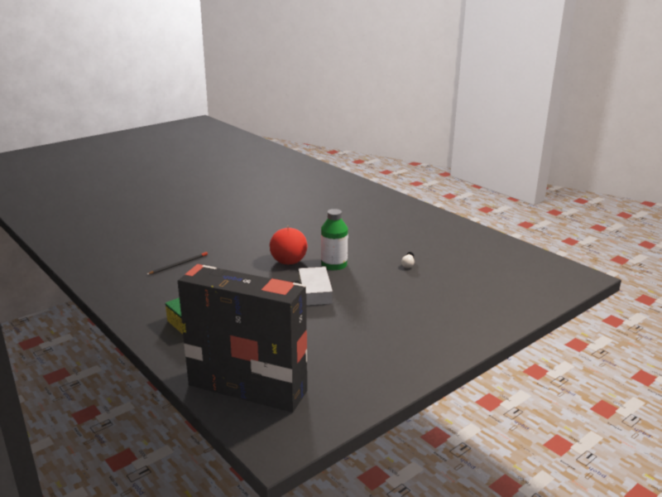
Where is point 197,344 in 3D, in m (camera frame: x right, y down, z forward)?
(-0.208, 0.149, 1.046)

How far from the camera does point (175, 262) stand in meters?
1.465

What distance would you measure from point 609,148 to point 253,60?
2.172 meters

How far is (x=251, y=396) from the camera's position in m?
1.050

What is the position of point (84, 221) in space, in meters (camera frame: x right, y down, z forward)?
(-0.615, -0.067, 1.678)

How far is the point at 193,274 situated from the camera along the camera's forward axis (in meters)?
1.022

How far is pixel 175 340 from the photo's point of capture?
1207mm

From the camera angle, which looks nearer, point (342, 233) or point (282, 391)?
point (282, 391)

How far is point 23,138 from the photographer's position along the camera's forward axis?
2.196m

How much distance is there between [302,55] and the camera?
13.280ft

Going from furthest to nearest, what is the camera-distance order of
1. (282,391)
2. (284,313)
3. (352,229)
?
(352,229), (282,391), (284,313)

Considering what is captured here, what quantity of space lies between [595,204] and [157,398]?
7.920ft

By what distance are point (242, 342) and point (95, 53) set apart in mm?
1613

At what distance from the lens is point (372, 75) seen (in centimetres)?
388.2

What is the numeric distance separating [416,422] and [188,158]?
106.4 cm

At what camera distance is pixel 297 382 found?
3.376 ft

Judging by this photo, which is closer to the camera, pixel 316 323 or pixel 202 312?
pixel 202 312
